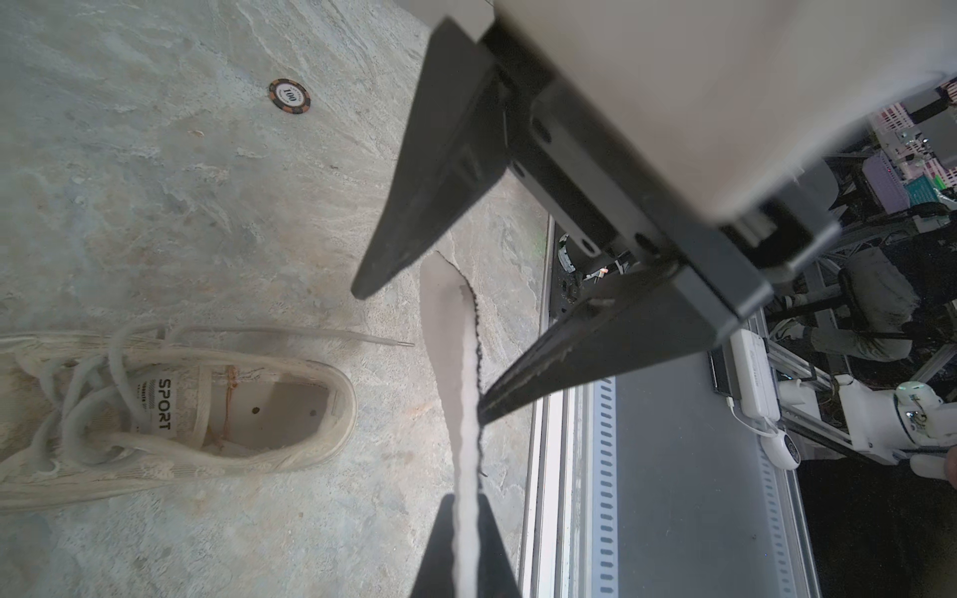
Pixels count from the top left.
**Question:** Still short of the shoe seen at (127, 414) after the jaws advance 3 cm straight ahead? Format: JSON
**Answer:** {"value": true}

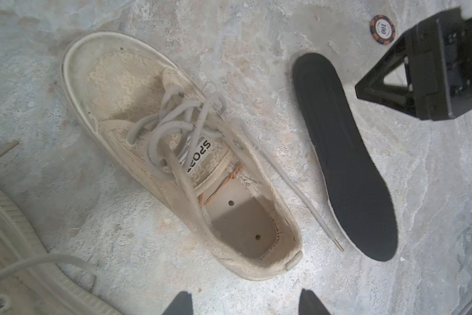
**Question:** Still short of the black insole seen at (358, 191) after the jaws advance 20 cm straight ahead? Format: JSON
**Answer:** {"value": false}

